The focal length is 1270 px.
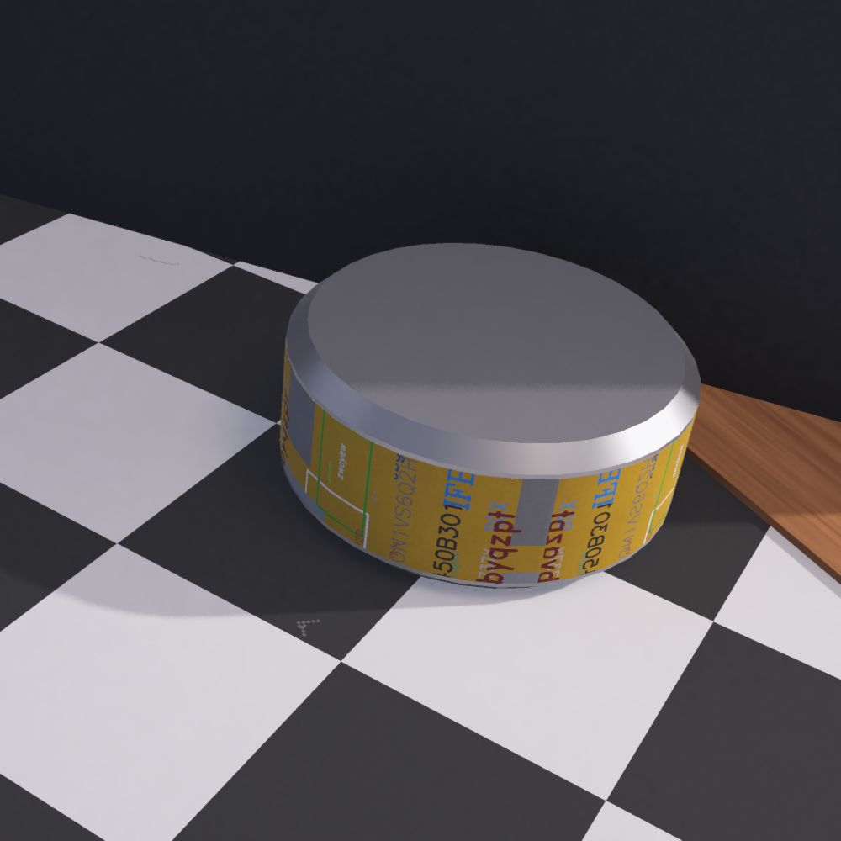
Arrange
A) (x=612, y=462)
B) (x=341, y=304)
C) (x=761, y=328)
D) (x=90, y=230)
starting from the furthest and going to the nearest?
(x=90, y=230), (x=761, y=328), (x=341, y=304), (x=612, y=462)

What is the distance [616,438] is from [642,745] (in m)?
0.05

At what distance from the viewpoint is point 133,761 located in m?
0.20

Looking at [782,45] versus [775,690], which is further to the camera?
[782,45]

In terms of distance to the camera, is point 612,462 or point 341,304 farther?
point 341,304

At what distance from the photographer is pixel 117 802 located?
19.7 centimetres

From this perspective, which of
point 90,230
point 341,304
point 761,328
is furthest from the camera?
point 90,230

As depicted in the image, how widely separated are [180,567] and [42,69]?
0.526 ft

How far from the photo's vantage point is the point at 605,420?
23.5cm

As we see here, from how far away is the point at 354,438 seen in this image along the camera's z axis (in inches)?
9.17

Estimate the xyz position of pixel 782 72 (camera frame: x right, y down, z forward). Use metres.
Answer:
(0.077, -0.074, 0.269)

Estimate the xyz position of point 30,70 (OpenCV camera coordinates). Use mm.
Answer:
(-103, -92, 335)

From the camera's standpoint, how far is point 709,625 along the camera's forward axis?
24.5cm

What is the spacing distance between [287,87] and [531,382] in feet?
0.38

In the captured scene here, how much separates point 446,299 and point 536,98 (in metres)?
0.06

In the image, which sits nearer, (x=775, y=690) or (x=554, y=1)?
(x=775, y=690)

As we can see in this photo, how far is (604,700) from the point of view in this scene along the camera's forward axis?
8.88 inches

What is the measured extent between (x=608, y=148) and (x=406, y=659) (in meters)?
0.13

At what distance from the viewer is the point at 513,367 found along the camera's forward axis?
0.811ft

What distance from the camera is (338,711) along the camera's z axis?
0.710ft

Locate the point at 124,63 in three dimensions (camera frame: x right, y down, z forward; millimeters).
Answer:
(-75, -91, 324)

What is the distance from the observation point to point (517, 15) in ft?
0.93
